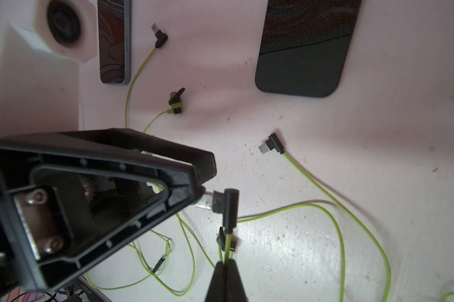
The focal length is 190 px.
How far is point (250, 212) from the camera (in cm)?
20.6
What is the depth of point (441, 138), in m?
0.13
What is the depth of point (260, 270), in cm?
20.7
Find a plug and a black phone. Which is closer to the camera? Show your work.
Plug: at (273, 144), depth ~ 18.0 cm
Black phone: at (308, 29), depth ~ 15.7 cm
Comparison: 15.7 < 18.0
Answer: black phone
